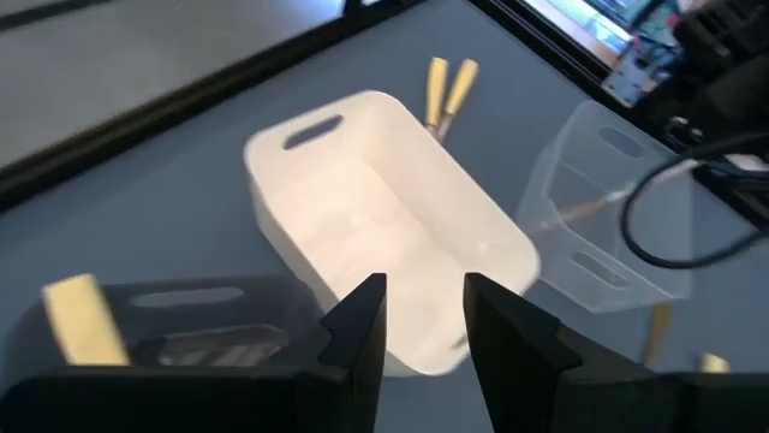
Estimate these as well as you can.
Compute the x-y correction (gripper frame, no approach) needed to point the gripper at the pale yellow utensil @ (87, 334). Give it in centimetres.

left 14.5, then down 5.1

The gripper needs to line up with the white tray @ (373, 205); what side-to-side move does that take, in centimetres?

left 2.5

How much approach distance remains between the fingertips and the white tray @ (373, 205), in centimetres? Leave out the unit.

24.5

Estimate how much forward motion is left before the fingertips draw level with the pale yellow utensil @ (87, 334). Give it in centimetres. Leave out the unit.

4.7

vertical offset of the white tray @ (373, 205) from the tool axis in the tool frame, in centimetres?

down 5.3

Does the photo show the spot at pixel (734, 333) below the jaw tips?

yes

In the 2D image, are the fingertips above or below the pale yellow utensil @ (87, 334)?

above

